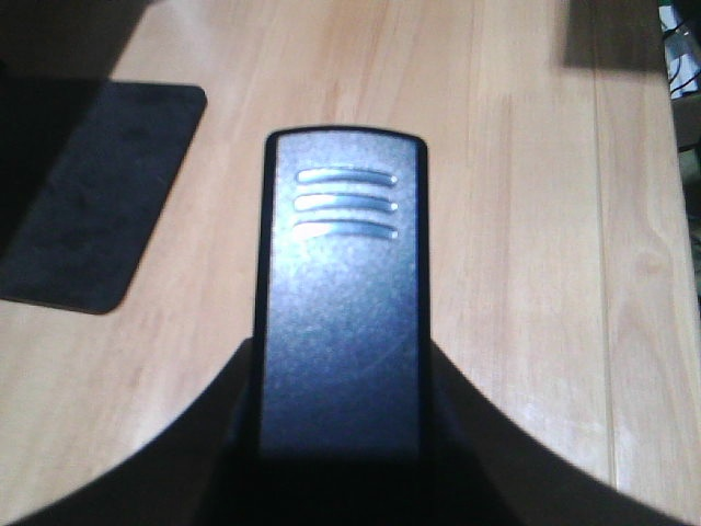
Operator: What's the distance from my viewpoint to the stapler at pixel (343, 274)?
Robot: 90mm
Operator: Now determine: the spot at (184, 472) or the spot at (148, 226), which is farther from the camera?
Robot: The spot at (148, 226)
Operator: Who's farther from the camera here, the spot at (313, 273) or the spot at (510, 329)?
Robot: The spot at (510, 329)
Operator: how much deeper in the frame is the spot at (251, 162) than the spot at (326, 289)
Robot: 259mm
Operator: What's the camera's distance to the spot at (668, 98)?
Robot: 316mm
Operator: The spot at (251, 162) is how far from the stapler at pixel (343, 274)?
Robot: 269mm
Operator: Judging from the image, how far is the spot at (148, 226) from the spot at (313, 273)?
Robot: 275mm
